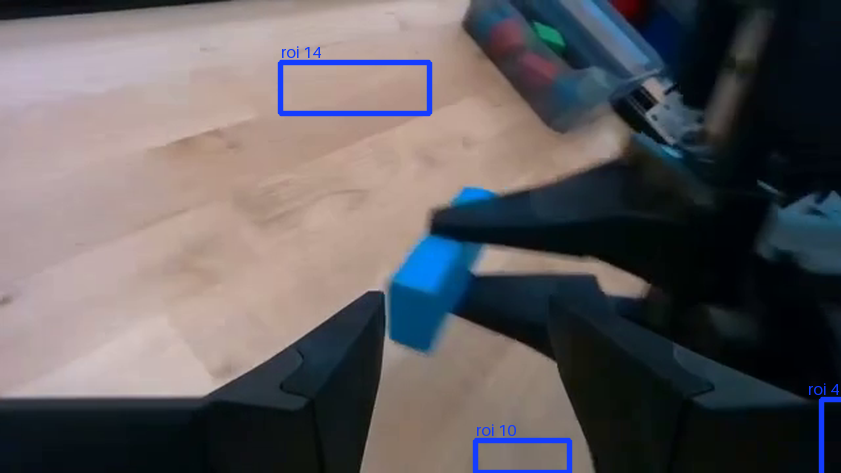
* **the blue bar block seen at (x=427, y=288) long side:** 3.7 centimetres
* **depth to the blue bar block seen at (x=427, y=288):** 11.8 centimetres
